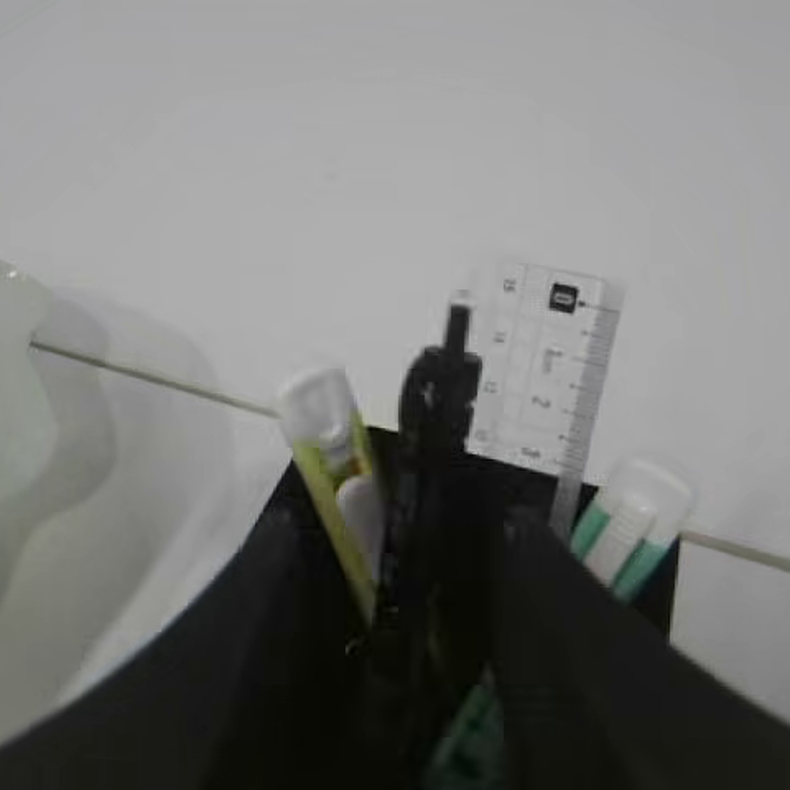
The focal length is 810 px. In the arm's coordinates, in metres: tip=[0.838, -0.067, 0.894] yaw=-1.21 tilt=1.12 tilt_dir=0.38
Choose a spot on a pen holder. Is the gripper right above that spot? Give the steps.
Pen holder: at (364, 657)
Going straight down, the gripper lands at: (403, 651)
Offset right in the image ~ -0.008 m
Offset up in the image ~ 0.001 m
Image right, in the arm's axes = (cos(yaw), sin(yaw)) = (cos(-1.21), sin(-1.21)) = (0.353, -0.936)
Image up, in the arm's axes = (-sin(yaw), cos(yaw)) = (0.936, 0.353)
Move = offset right * image right + offset up * image up = -0.008 * (0.353, -0.936) + 0.001 * (0.936, 0.353) = (-0.002, 0.008) m
New position = tip + move = (0.838, -0.067) + (-0.002, 0.008) = (0.836, -0.059) m
Distance to move = sqrt((-0.002)**2 + 0.008**2) = 0.008 m
Lined up (within 0.02 m)? 0.008 < 0.02, so yes
